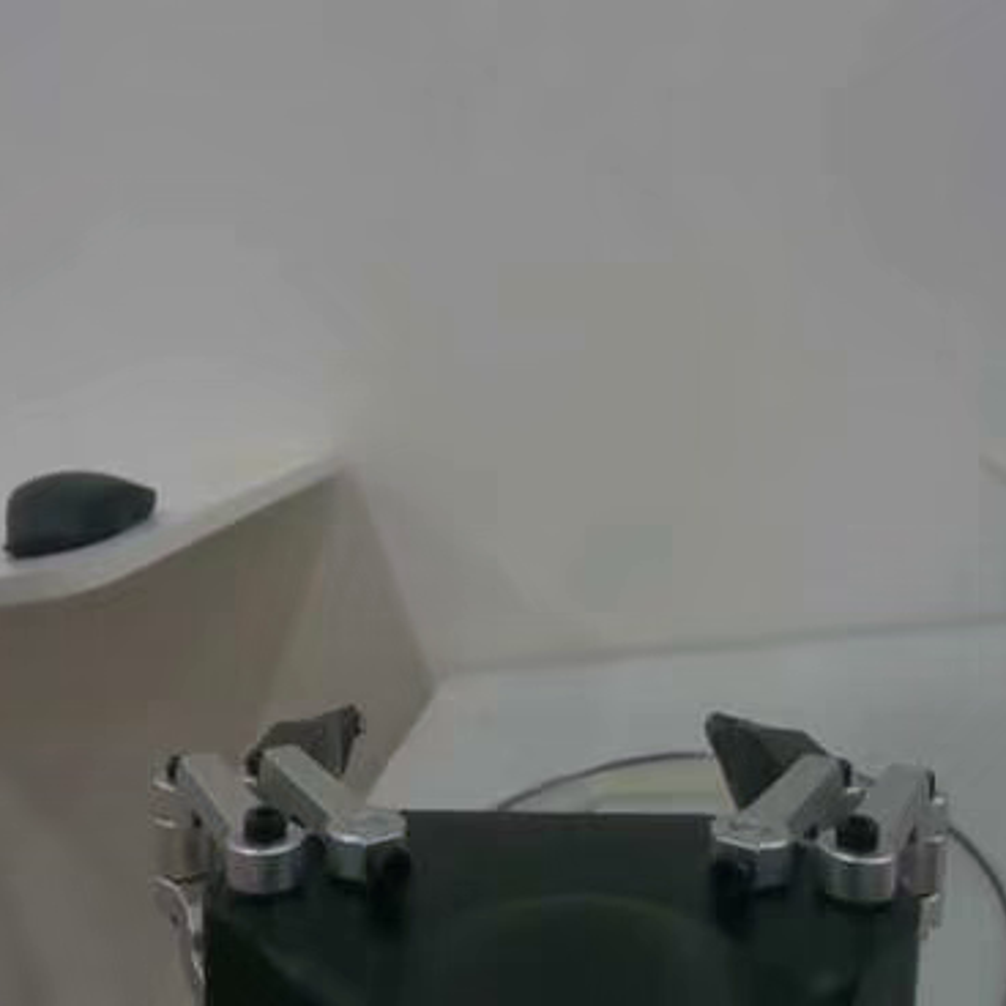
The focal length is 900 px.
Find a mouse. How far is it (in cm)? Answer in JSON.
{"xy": [69, 507], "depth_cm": 51.8}
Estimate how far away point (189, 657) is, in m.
0.873
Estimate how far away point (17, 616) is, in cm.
90.5
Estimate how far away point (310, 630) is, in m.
0.835
